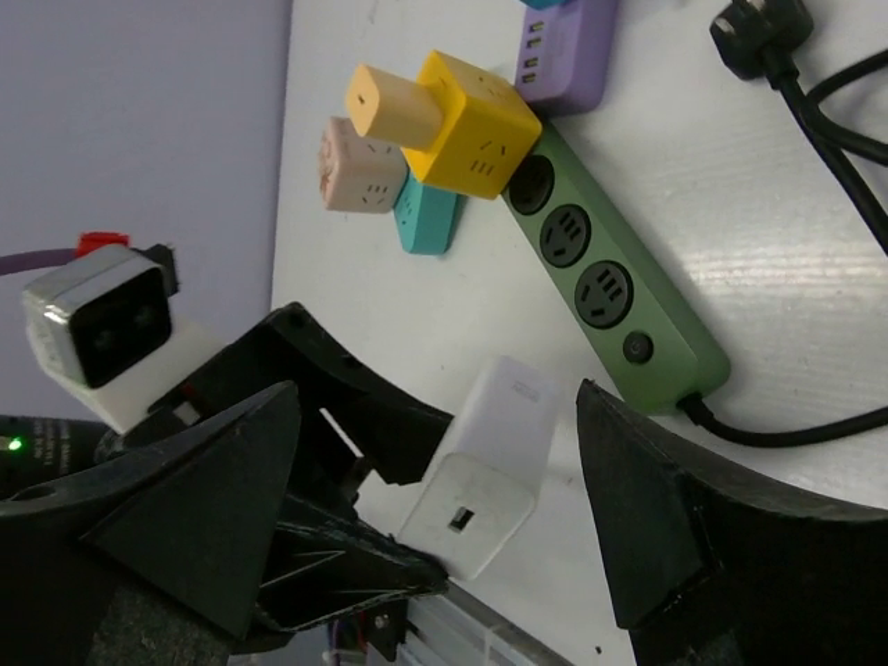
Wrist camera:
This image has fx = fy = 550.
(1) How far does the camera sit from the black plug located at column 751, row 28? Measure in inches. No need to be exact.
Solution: Close to 9 in.
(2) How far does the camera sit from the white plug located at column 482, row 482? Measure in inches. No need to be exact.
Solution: Close to 6 in.
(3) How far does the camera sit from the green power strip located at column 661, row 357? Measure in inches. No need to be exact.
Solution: Close to 10 in.
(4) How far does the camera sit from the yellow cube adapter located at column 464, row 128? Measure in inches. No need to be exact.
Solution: Close to 12 in.
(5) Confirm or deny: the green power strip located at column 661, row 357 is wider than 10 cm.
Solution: No
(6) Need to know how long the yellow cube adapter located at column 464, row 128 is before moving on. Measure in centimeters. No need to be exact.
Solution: I'd put the yellow cube adapter located at column 464, row 128 at 11 cm.
